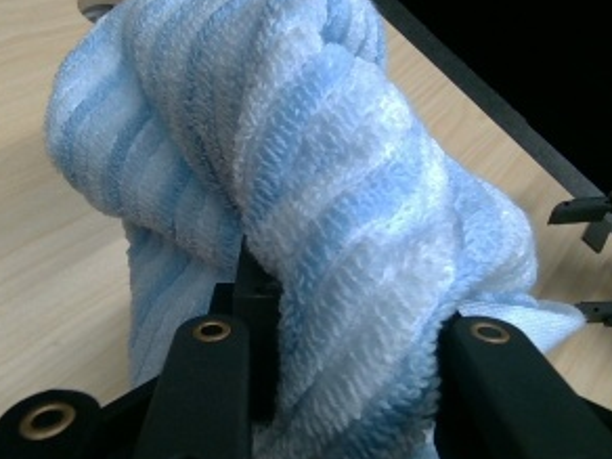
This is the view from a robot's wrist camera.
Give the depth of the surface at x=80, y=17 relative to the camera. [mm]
354

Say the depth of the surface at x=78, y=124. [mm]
118

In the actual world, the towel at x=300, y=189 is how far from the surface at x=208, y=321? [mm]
28

